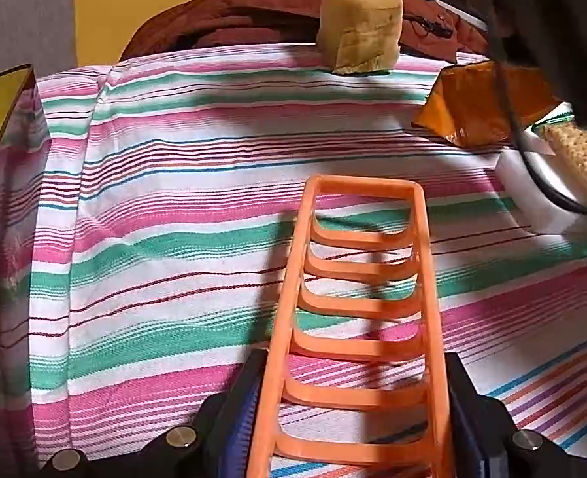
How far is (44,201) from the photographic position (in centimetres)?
18.4

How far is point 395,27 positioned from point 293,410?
0.299m

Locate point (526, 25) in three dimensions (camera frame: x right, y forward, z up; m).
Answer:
(0.091, 0.128, 0.090)

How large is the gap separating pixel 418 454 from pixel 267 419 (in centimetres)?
4.0

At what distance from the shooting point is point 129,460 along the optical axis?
72mm

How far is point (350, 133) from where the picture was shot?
241 mm

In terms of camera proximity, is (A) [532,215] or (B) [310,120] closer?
(A) [532,215]

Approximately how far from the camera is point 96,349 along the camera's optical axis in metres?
0.127

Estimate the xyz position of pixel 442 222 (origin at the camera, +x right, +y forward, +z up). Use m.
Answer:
(0.073, 0.187, 0.008)

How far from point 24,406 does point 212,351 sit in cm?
7.4

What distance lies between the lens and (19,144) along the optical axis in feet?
0.516

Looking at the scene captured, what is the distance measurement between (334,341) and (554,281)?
4.64 inches

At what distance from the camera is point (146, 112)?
0.797ft

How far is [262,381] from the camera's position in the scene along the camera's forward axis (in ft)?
0.331

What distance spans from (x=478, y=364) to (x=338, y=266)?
6.3cm

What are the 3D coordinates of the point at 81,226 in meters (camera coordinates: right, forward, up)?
(-0.101, 0.172, 0.007)

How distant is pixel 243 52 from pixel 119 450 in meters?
0.328

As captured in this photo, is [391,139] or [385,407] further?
[391,139]

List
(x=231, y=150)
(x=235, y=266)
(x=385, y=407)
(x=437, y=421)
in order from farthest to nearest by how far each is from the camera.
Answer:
(x=231, y=150), (x=235, y=266), (x=385, y=407), (x=437, y=421)

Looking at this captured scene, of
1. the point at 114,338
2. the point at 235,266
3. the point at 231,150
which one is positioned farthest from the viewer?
the point at 231,150

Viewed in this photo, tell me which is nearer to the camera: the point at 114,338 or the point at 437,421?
the point at 437,421

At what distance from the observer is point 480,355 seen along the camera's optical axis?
0.132m

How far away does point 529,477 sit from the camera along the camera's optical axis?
0.180 feet
